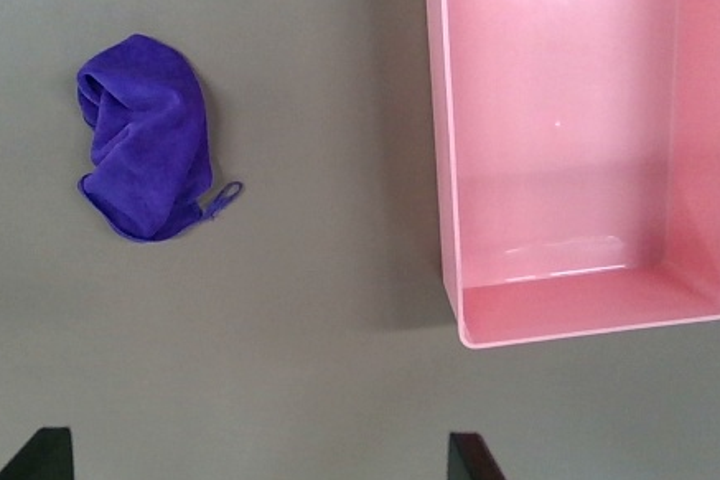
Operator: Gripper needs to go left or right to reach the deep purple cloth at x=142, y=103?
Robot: Left.
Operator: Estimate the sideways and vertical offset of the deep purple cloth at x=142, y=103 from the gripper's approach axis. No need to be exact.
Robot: 0.12 meters left, 0.11 meters up.
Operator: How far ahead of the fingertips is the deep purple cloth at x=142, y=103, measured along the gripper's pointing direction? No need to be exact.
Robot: 0.37 meters.
